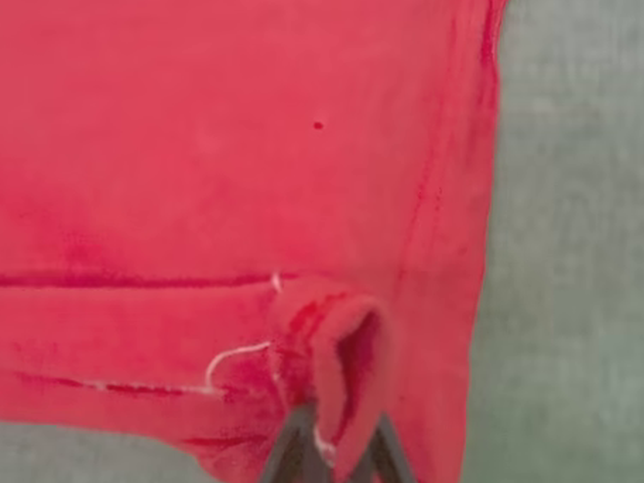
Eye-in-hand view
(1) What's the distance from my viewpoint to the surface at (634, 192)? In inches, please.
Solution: Roughly 6.2 inches.
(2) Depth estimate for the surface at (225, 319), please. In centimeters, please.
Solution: 15.1 centimeters from the camera.
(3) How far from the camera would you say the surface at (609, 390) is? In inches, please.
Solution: About 5.7 inches.
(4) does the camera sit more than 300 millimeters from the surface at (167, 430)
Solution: No.
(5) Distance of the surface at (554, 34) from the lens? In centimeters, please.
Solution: Close to 17.7 centimeters.
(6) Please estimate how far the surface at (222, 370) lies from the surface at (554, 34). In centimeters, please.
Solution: It comes to 11.6 centimeters.
